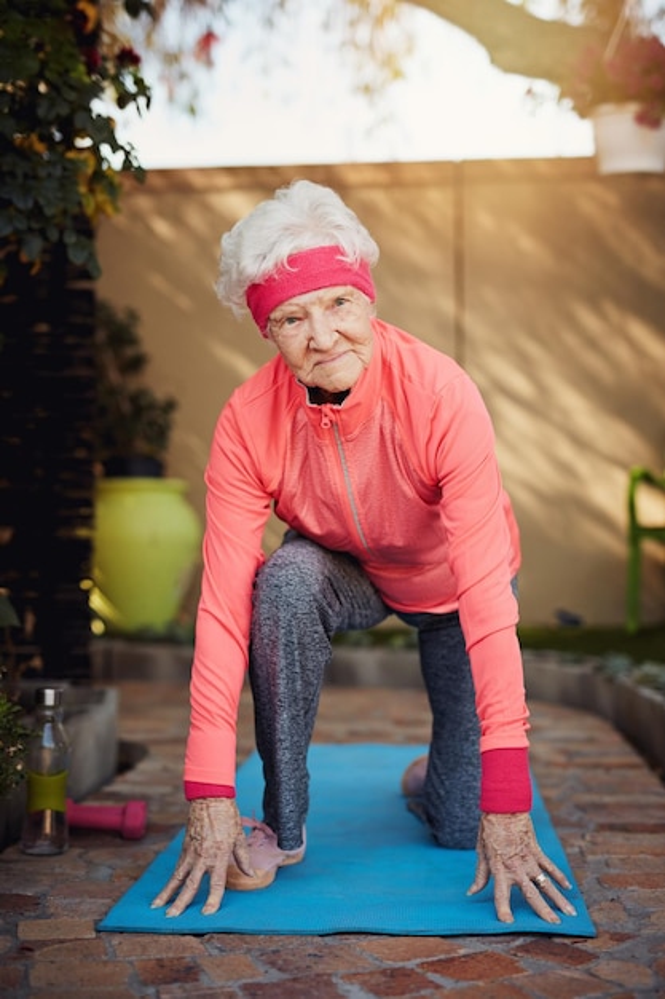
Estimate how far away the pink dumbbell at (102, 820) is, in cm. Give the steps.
Endpoints: (66, 819), (147, 819)
True size ~ 16.8 cm
Apparent size = 147 - 66 = 81 px
Focal length ~ 1250 px
Distance = focal length * true size / apparent size = 1250 * 16.8 / 81 = 259.3 cm
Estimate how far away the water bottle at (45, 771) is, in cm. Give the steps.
Endpoints: (47, 688), (44, 855)
True size ~ 33.5 cm
Apparent size = sqrt((47 - 44)**2 + (855 - 688)**2) = 167 px
Distance = focal length * true size / apparent size = 1250 * 33.5 / 167 = 250.7 cm
